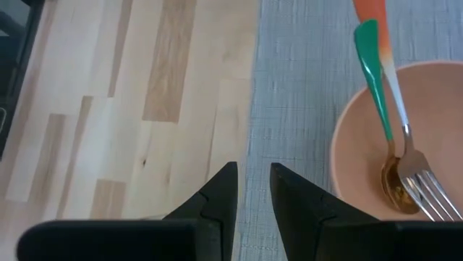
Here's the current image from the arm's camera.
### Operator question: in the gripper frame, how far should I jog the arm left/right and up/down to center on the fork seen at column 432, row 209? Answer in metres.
right by 0.156 metres and down by 0.073 metres

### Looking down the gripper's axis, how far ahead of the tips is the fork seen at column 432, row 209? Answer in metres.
0.063 metres

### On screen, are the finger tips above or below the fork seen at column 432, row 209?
above

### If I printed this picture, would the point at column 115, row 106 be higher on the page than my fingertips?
yes

